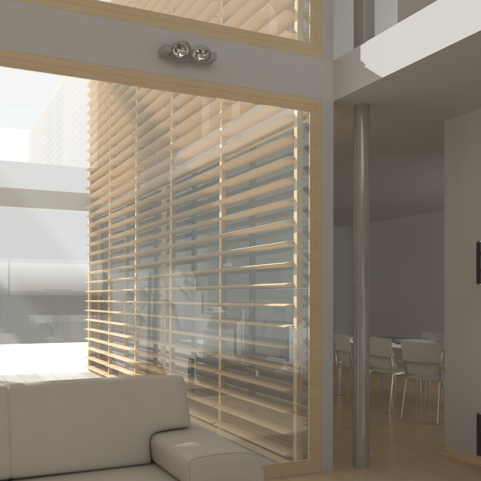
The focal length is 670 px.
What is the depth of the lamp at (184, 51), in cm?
429.7
